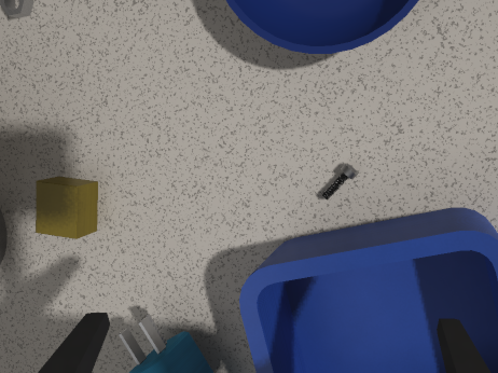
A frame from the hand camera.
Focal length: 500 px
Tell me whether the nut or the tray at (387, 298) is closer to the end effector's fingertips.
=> tray
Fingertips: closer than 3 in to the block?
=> no
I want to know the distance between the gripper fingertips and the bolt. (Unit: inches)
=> 3.6
